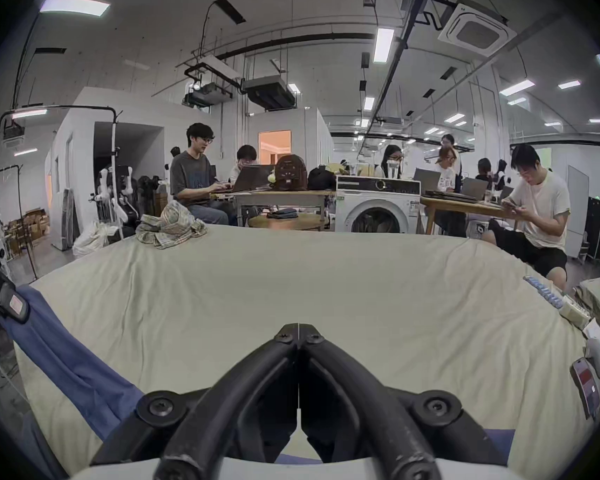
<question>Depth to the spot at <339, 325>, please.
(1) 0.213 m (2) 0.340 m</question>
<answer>2</answer>
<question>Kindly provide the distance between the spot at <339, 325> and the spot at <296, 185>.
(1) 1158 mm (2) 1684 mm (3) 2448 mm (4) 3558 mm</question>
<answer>1</answer>
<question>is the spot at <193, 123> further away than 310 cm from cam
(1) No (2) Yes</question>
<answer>2</answer>
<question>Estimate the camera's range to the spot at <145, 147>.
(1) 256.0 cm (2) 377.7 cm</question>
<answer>2</answer>
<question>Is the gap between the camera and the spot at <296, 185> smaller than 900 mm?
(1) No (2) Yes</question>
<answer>1</answer>
